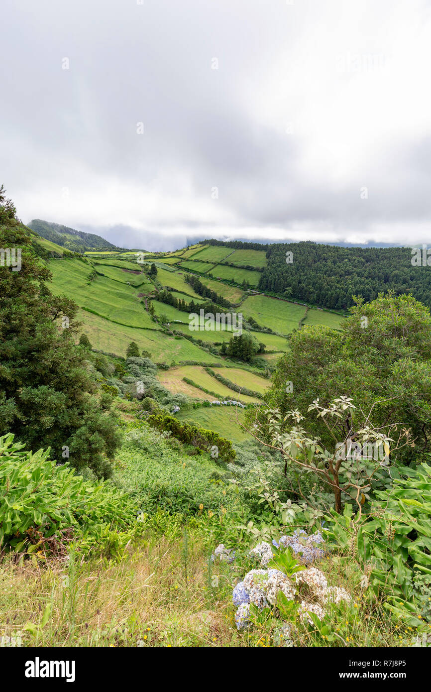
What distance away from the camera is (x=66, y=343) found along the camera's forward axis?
26.9ft

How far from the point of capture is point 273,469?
4867 millimetres

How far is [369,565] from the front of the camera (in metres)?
2.43

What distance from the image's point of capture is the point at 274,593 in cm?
228

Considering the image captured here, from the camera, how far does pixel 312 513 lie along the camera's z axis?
3.42 meters

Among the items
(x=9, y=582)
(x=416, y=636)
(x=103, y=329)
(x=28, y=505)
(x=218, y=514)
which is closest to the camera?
(x=416, y=636)

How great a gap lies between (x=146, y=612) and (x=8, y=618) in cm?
106

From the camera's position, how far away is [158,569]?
3336mm

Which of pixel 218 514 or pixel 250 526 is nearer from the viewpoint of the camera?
pixel 250 526

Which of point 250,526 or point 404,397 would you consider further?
point 404,397

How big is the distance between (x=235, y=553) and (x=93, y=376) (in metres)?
8.63

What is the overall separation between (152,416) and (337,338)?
55.8ft

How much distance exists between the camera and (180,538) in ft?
15.7

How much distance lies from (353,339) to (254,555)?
32.6 feet

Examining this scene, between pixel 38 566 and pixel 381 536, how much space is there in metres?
3.61

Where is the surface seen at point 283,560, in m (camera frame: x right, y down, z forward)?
(0.67, 2.09, 2.56)

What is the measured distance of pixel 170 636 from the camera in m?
2.04

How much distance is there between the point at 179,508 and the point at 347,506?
18.5 feet

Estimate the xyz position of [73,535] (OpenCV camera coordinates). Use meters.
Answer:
(-1.77, 2.37, 3.28)

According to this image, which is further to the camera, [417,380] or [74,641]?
[417,380]

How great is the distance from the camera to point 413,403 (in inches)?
300

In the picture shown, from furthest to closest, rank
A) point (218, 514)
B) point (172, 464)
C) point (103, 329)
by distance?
point (103, 329)
point (172, 464)
point (218, 514)

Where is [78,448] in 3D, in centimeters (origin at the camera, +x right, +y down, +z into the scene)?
(-404, 302, 773)
